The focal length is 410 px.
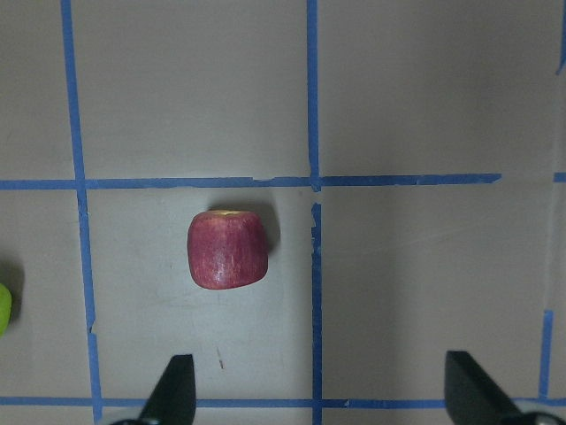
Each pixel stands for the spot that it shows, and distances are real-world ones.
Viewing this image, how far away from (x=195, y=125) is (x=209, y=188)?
6.3cm

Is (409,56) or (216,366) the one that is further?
(216,366)

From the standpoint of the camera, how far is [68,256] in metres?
0.428

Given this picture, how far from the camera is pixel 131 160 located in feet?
1.353

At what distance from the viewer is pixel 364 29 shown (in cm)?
39.0

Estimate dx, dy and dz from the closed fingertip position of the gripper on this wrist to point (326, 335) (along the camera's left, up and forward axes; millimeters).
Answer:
(-31, -70, 274)

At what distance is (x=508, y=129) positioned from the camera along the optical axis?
400 millimetres

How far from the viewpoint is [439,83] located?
1.298 feet

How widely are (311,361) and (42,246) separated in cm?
30.7

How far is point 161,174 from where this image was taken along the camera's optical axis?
1.359 ft

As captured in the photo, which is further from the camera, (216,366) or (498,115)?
(216,366)

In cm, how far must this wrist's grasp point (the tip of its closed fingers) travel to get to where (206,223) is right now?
21.9

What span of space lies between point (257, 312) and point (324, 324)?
2.79 inches

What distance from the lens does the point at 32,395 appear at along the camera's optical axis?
0.451 m

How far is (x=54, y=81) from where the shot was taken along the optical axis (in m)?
0.403

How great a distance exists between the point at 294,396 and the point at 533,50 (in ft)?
1.390

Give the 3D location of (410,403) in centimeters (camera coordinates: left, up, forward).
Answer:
(-13.5, -20.4, 44.2)

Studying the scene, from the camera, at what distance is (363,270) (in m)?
0.423

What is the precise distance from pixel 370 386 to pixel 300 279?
141 millimetres

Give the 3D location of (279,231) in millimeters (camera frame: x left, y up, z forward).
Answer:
(7, -18, 420)

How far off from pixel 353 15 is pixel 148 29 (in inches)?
7.75

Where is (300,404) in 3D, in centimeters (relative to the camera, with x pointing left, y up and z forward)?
(-1.6, -20.6, 44.5)

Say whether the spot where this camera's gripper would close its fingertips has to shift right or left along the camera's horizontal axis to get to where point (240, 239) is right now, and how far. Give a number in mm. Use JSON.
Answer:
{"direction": "left", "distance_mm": 51}

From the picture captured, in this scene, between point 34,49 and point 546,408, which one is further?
point 546,408

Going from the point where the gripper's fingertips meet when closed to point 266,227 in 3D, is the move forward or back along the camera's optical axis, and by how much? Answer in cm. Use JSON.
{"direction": "forward", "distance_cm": 26.0}
